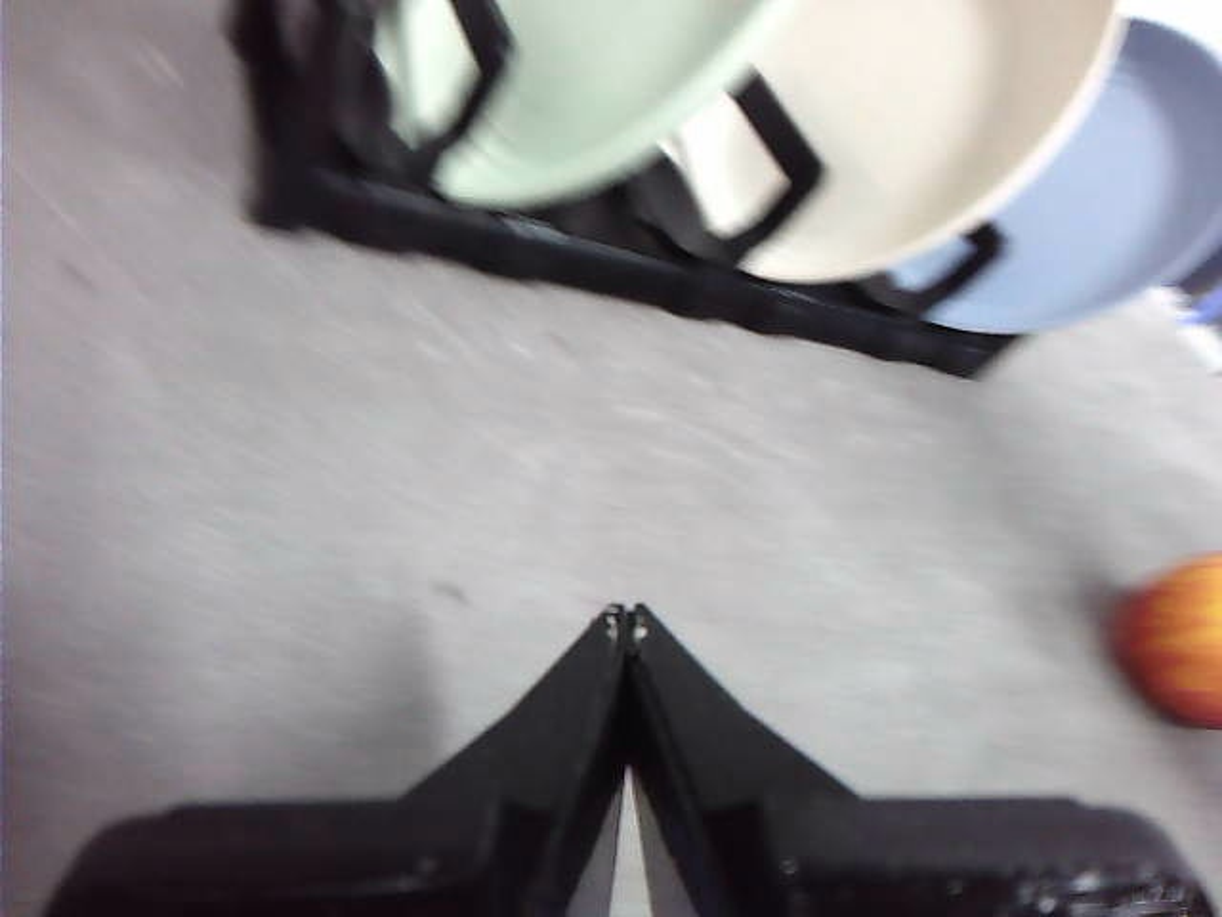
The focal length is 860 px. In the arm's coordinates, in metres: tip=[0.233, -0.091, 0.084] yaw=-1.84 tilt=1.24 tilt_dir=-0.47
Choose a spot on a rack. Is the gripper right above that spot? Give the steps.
Rack: at (631, 268)
Spot straight below the gripper: (429, 840)
Offset right in the image ~ 0.035 m
Offset up in the image ~ 0.222 m
Image right, in the arm's axes = (cos(yaw), sin(yaw)) = (cos(-1.84), sin(-1.84)) = (-0.266, -0.964)
Image up, in the arm's axes = (-sin(yaw), cos(yaw)) = (0.964, -0.266)
Move = offset right * image right + offset up * image up = 0.035 * (-0.266, -0.964) + 0.222 * (0.964, -0.266) = (0.205, -0.093) m
Target = tip + move = (0.233, -0.091) + (0.205, -0.093) = (0.438, -0.184) m
Length of the move = sqrt(0.205**2 + (-0.093)**2) = 0.225 m
Lined up (within 0.02 m)? 0.225 >= 0.02, so no
